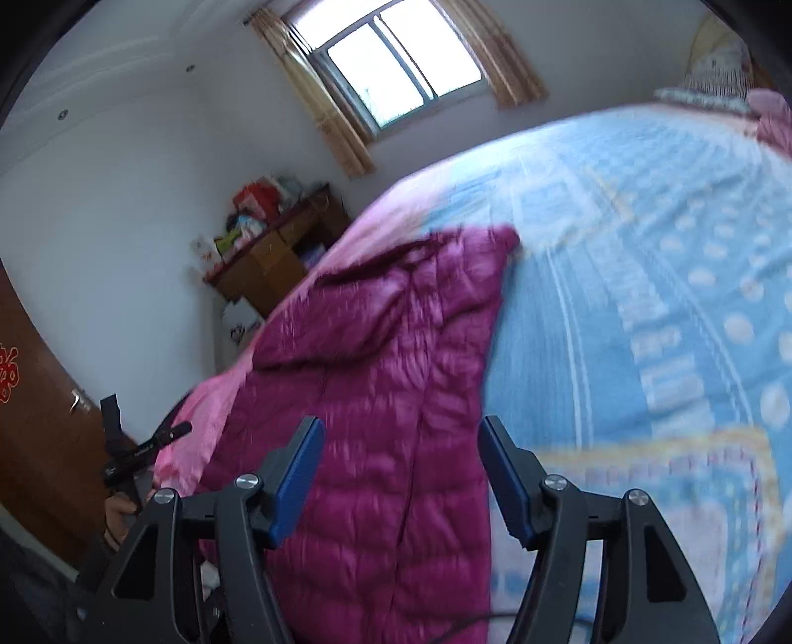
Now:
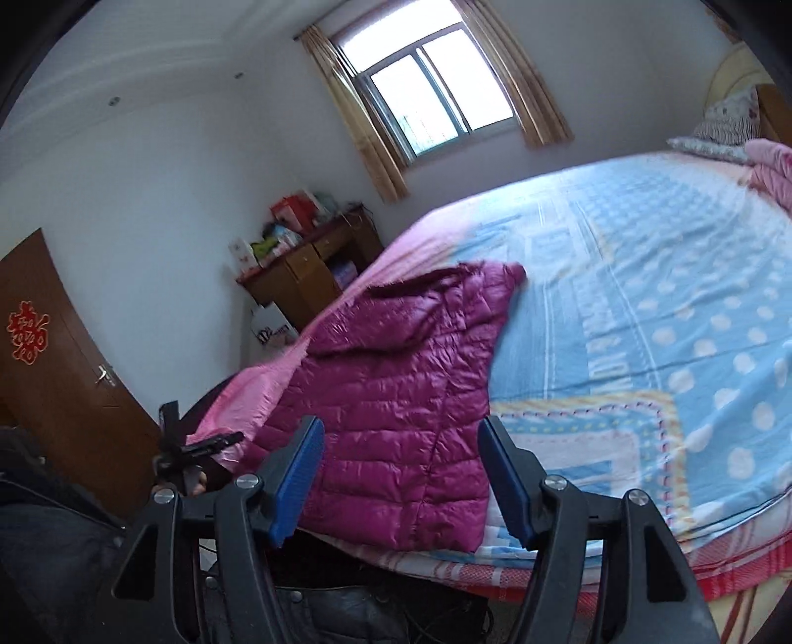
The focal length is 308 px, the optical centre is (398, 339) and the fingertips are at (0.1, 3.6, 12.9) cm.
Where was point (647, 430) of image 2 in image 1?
[739, 500]
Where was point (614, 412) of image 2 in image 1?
[692, 472]
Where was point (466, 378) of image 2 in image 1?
[446, 408]
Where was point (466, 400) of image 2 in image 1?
[448, 451]
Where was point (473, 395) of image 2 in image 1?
[460, 440]
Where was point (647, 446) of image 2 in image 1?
[737, 528]
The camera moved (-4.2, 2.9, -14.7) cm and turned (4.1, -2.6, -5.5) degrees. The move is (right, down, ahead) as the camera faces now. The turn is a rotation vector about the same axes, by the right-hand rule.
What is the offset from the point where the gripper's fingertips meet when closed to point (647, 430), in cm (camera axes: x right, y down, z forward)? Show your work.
Same point in image 1: (739, 500)
Lens distortion: too large to triangulate
Depth by eye ≈ 20.1 cm
Right of the camera ≈ 22.7 cm
Down from the camera ≈ 8.3 cm
From the fingertips = (right, down, depth) - fingertips = (22.7, 8.3, 20.1) - (0.1, 3.6, 12.9) = (22.6, 4.7, 7.2) cm
Between the fingers? no
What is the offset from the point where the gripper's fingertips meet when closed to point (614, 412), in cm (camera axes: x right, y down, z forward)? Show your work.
Same point in image 1: (692, 472)
Lens distortion: too large to triangulate
Depth by eye ≈ 23.9 cm
Right of the camera ≈ 21.0 cm
Down from the camera ≈ 7.1 cm
From the fingertips = (right, down, depth) - fingertips = (21.0, 7.1, 23.9) - (0.1, 3.6, 12.9) = (20.9, 3.5, 11.0) cm
Between the fingers? no
